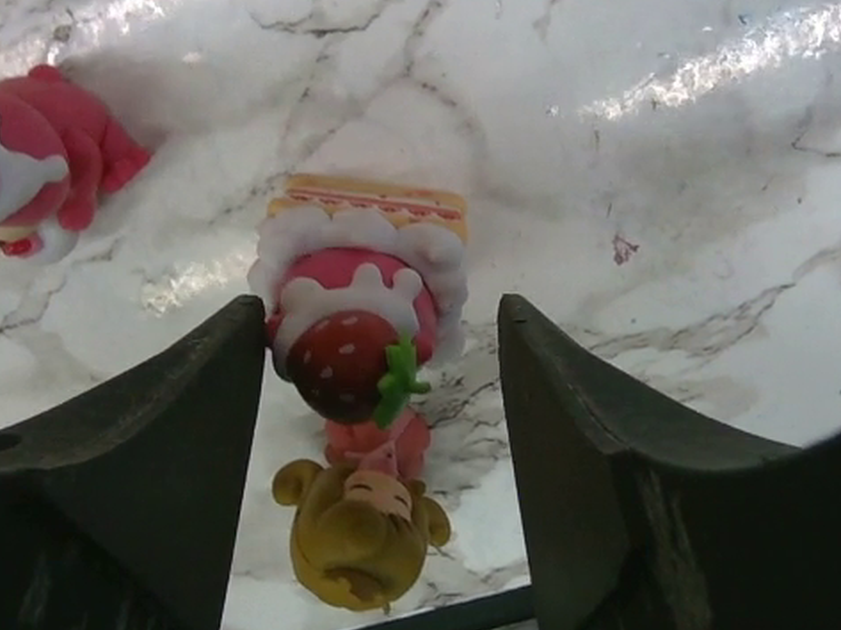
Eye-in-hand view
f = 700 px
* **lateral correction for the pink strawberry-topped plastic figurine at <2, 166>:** left
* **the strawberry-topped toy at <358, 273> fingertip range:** 0.5 inches
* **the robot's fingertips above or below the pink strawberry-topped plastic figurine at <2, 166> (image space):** below
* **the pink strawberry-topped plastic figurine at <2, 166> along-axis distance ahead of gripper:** 0.5 inches
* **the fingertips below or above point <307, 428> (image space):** above
